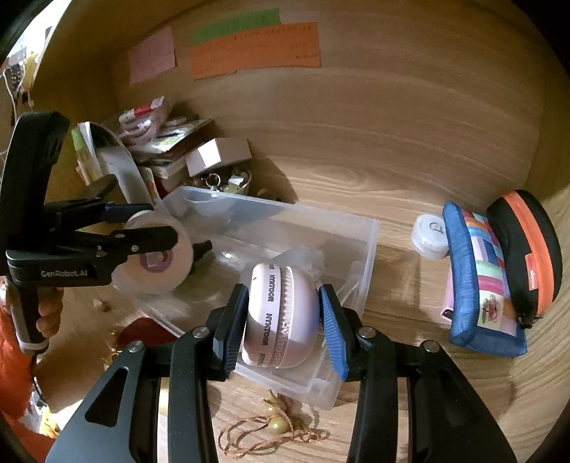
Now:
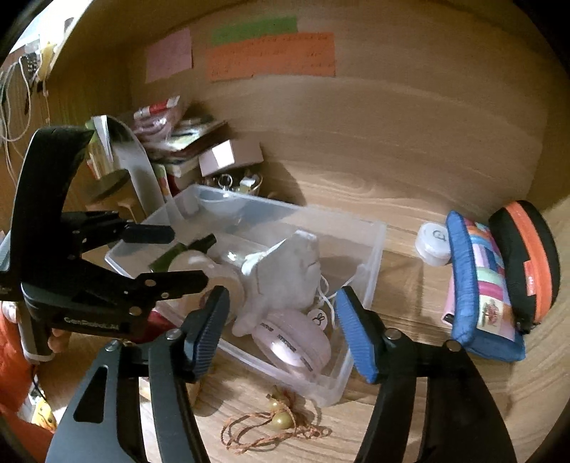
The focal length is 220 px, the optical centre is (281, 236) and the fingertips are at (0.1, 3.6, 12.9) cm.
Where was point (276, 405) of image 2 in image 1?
[271, 410]
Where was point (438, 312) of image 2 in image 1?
[436, 307]
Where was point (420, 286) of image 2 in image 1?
[417, 281]
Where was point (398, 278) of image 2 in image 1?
[394, 273]
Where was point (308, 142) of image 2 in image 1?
[296, 136]
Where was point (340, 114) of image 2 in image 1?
[327, 106]
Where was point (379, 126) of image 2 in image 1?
[369, 117]
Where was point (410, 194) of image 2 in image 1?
[404, 186]
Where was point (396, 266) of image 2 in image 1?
[392, 261]
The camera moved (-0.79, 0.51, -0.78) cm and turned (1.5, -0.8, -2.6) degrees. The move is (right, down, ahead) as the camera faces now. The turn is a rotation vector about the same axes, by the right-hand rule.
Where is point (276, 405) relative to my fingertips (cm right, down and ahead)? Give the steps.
In image 1: (271, 410)
Lens distortion: too large to triangulate
Depth ~ 14.0 cm
Right of the camera ~ -0.4 cm
Down from the camera ~ 13.8 cm
From the fingertips = (right, down, depth) - fingertips = (-0.4, 13.8, 14.0) - (0.1, 3.6, 12.9) = (-0.5, 10.2, 1.1) cm
If I closed now, would that point be between the fingertips? no
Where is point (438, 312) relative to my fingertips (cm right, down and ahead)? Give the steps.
In image 1: (436, 307)
Lens distortion: too large to triangulate
Depth ~ 20.2 cm
Right of the camera ~ 18.8 cm
Down from the camera ~ 9.0 cm
From the fingertips = (right, down, depth) - fingertips = (18.8, 9.0, 20.2) - (0.1, 3.6, 12.9) = (18.7, 5.4, 7.3) cm
If I closed now, would that point be between the fingertips? no
